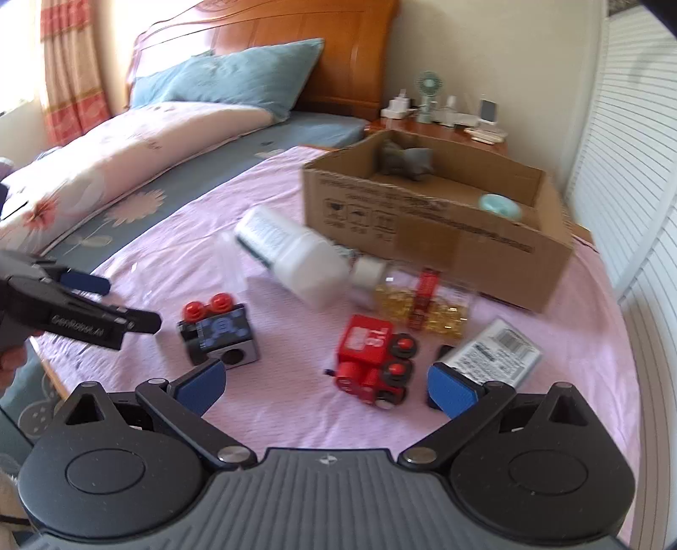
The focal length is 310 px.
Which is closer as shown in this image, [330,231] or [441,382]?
[441,382]

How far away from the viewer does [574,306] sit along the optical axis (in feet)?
0.842

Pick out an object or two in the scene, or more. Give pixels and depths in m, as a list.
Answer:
- red toy train (377, 360): 0.184 m
- open cardboard box (432, 224): 0.246 m
- capsule jar (427, 305): 0.210 m
- grey toy (406, 163): 0.400 m
- white barcoded pack (491, 358): 0.192 m

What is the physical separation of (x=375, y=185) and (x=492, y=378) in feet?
0.569

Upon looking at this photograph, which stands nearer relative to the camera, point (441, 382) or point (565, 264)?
point (441, 382)

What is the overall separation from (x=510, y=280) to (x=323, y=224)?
0.182m

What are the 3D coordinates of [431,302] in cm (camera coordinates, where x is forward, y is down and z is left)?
(20.9, 0.8, -7.0)

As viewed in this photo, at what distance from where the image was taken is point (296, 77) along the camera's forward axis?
971mm

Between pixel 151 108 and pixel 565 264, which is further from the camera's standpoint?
pixel 151 108

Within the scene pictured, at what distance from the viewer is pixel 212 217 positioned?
1.189ft

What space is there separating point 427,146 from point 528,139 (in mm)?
982

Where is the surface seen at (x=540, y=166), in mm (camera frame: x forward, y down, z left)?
(1045, -530, -898)

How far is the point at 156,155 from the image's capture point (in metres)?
0.622

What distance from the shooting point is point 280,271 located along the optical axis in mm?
214

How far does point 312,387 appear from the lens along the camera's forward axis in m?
0.200

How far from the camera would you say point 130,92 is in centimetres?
149.7

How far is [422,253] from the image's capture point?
0.878 ft

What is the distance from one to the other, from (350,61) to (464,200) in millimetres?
955
